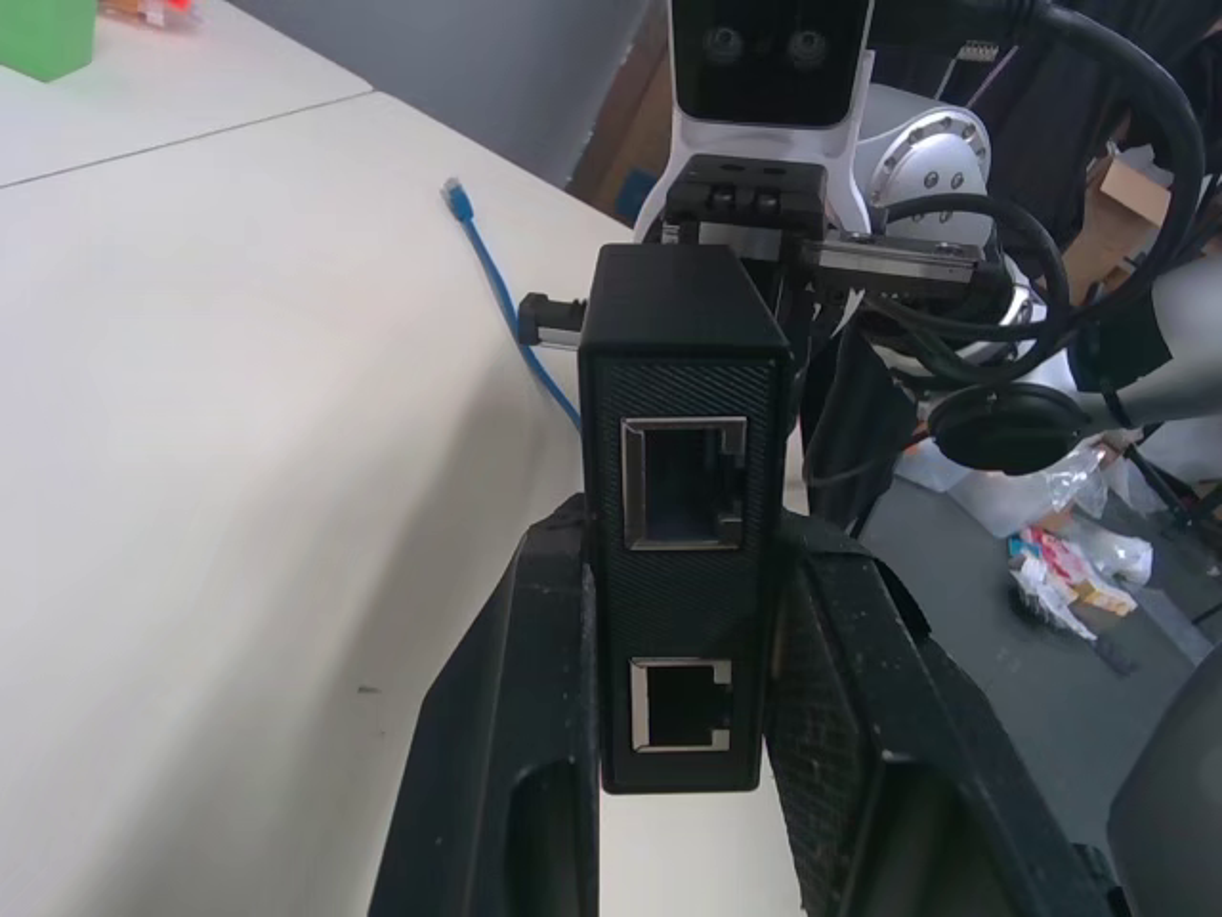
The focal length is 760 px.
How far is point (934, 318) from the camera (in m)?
0.267
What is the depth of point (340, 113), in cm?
53.2
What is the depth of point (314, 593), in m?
0.229
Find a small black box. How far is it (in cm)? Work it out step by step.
Location: (684, 352)
Opposite edges: (589, 518), (776, 518)
Span in the image = 776 − 589 = 187 px
Actual span ≈ 2.0 cm
Distance from the camera = focal length × actual span / span in the image = 760 × 2.0 / 187 = 8.1 cm
